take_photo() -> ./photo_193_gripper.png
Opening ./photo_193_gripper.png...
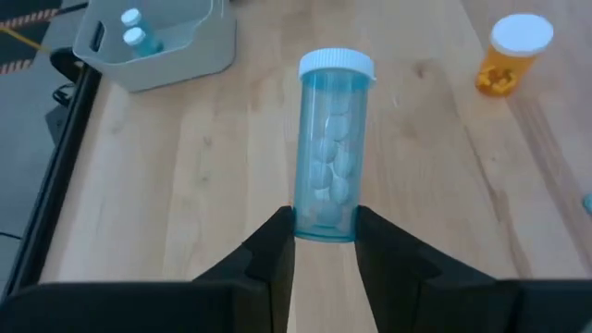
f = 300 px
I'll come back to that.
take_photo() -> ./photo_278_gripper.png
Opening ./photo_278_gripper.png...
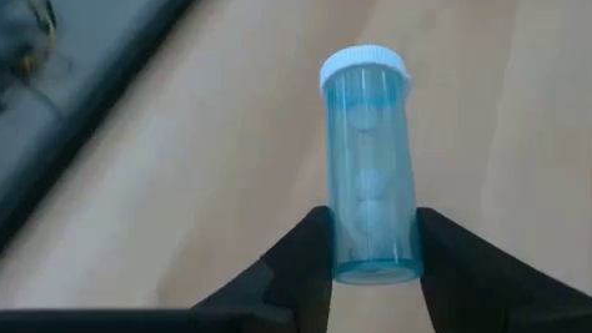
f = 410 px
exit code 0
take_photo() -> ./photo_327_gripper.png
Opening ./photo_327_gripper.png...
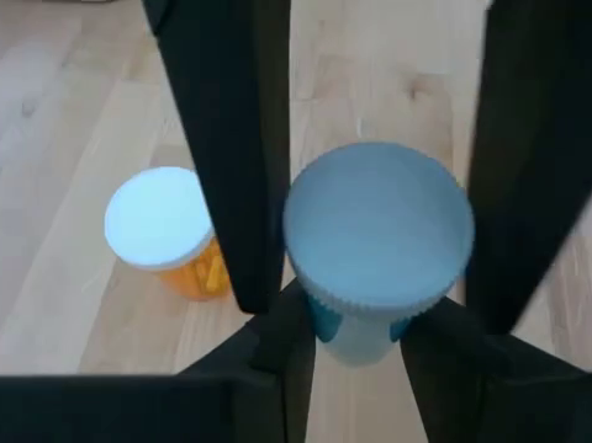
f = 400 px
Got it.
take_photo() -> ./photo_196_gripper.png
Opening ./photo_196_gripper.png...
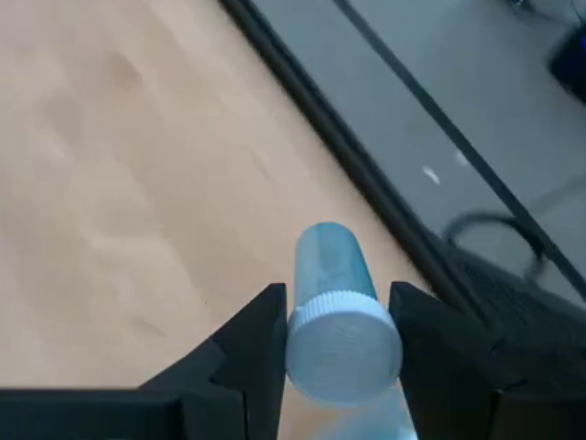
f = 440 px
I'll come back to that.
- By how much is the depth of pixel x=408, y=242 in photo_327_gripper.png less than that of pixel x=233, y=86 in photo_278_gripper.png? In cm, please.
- 23 cm
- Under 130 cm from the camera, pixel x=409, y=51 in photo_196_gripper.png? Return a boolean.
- False
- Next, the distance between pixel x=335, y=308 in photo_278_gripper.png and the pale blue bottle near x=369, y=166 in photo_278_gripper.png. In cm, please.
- 10 cm
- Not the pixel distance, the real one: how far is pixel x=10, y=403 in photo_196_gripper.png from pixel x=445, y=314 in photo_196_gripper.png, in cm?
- 7 cm
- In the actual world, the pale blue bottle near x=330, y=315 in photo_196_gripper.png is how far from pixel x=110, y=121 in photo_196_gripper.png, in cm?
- 31 cm
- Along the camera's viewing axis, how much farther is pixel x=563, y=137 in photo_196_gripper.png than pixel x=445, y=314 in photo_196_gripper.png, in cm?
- 177 cm
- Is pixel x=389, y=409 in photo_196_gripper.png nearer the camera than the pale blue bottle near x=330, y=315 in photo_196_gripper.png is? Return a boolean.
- False
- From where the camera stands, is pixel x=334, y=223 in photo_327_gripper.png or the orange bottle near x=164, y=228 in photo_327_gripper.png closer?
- Pixel x=334, y=223 in photo_327_gripper.png
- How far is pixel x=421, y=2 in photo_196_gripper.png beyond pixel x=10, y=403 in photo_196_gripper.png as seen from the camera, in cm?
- 200 cm
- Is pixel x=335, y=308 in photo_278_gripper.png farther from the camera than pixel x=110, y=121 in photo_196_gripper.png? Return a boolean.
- False
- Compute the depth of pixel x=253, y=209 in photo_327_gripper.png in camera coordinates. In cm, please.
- 5 cm
